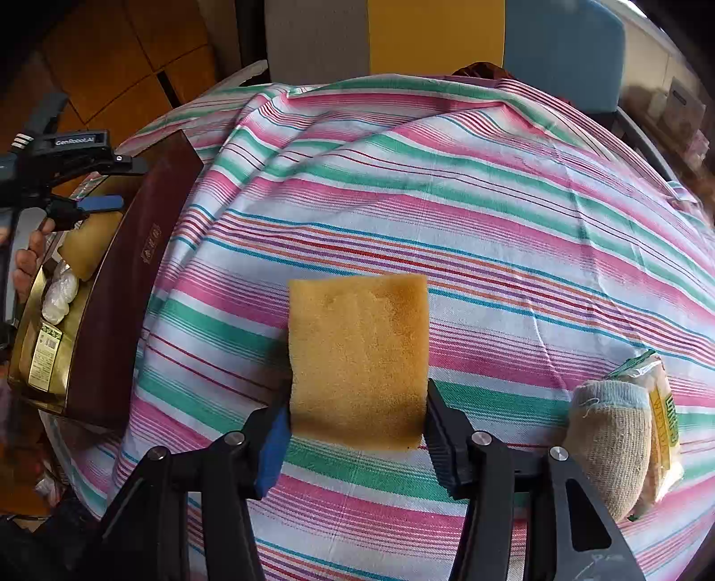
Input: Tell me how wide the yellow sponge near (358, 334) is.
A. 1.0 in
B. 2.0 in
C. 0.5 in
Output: B
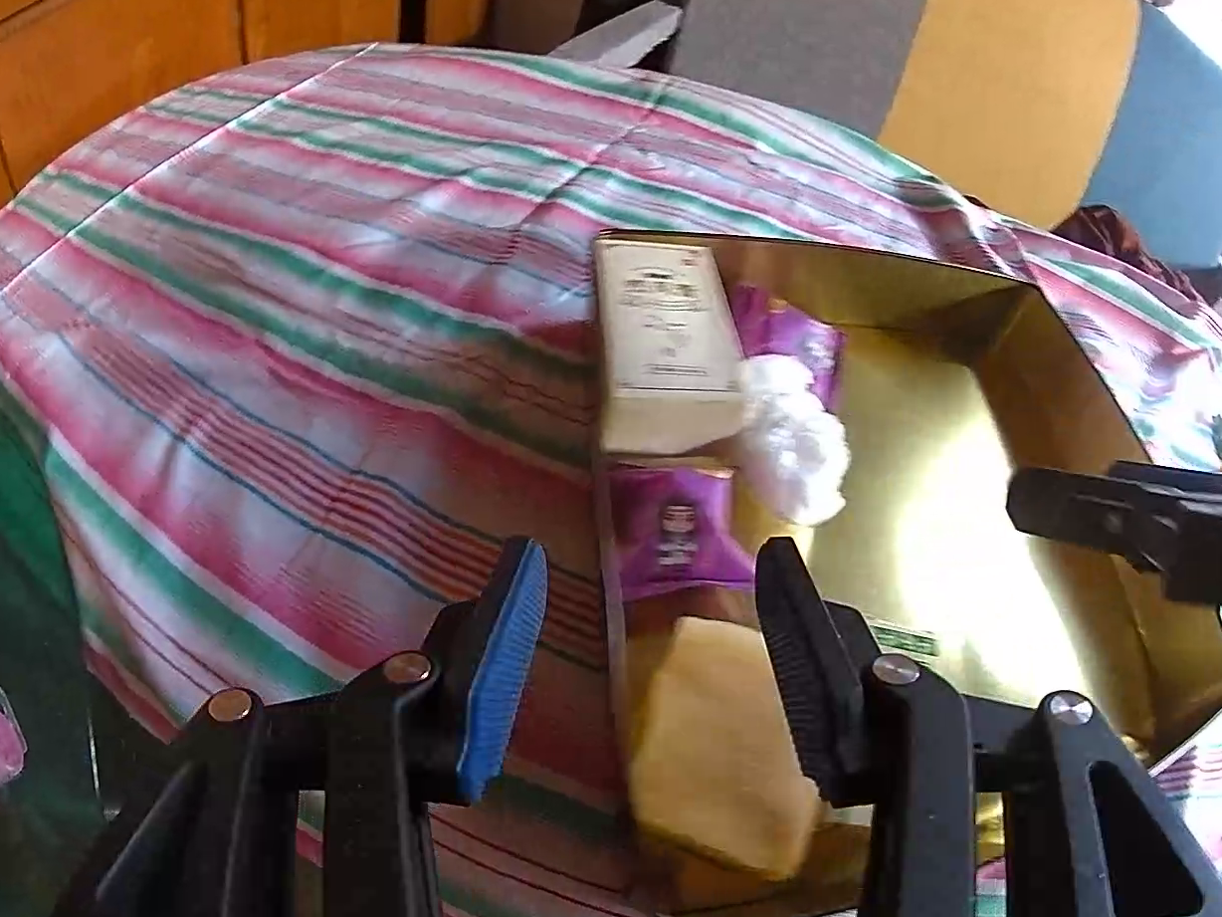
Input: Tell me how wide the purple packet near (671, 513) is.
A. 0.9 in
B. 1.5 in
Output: B
